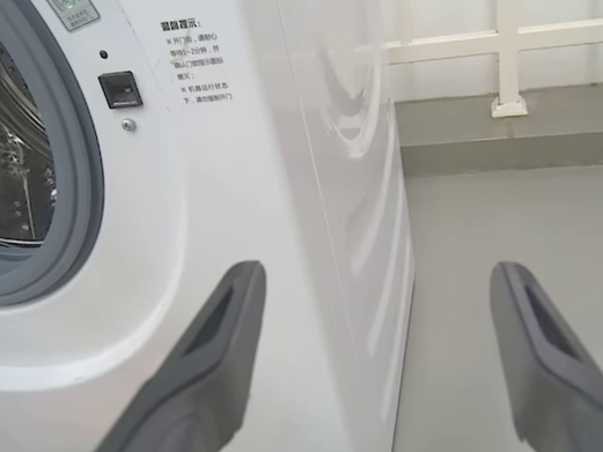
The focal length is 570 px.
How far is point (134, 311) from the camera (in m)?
0.439
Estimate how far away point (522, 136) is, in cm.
112.8
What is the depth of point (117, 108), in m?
0.349
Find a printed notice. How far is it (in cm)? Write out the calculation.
Pixel: (192, 44)
Opposite edges: (187, 19), (207, 104)
Size in pixels = √((207 − 187)² + (104 − 19)²) = 87 px
True size ≈ 4.5 cm
Distance = focal length × true size / size in pixels = 570 × 4.5 / 87 = 29.5 cm
